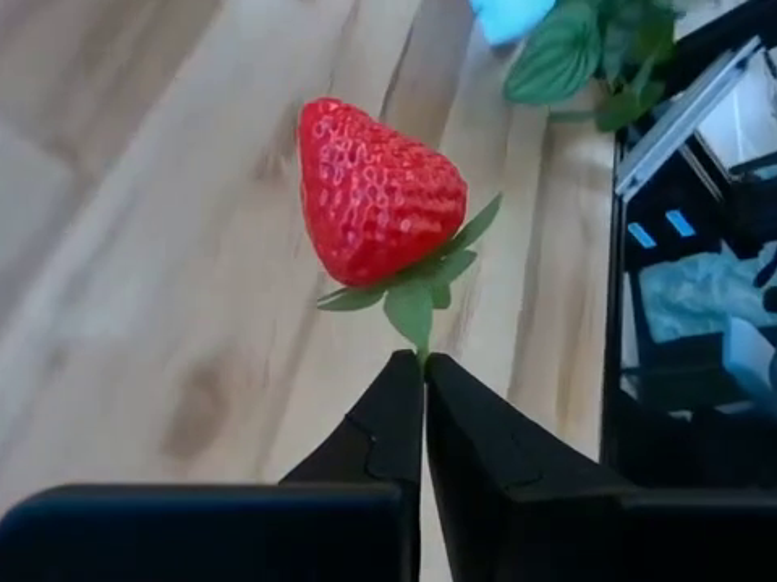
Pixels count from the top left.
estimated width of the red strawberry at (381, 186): 0.032 meters
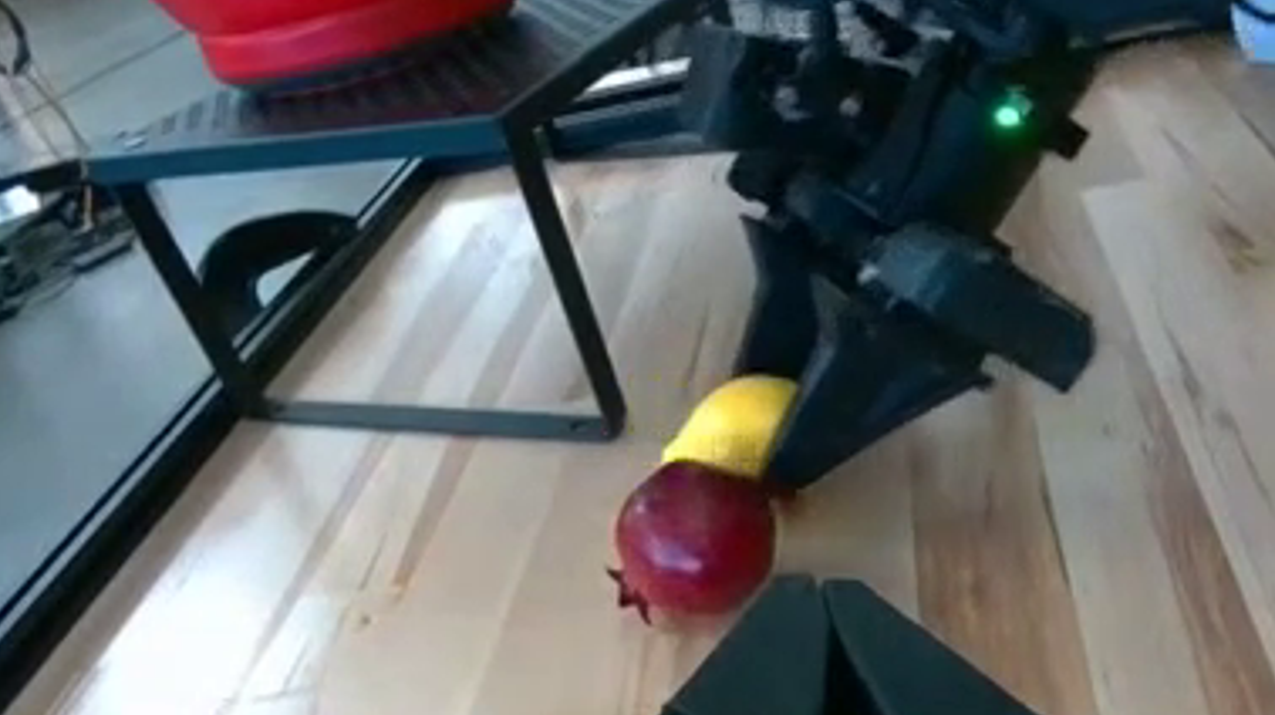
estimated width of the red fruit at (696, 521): 0.047 meters
